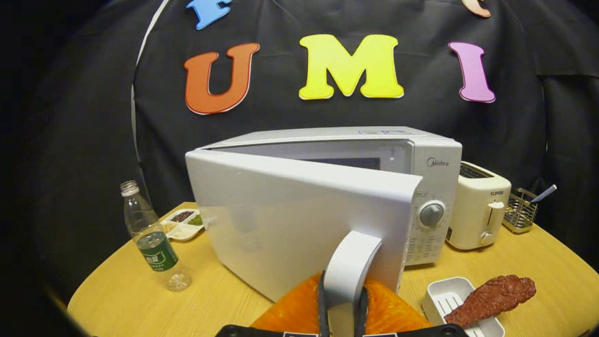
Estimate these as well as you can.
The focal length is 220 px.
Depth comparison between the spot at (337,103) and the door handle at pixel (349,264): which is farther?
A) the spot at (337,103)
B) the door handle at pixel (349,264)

A) the spot at (337,103)

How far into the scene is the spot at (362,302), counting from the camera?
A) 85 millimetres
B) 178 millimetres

A) 85 millimetres

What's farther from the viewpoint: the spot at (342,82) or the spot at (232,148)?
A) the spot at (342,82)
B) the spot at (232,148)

A) the spot at (342,82)

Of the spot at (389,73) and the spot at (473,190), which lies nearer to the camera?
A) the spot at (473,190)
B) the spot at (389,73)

A) the spot at (473,190)

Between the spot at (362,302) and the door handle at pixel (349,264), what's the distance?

25 millimetres

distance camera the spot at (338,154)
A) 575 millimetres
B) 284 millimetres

B) 284 millimetres

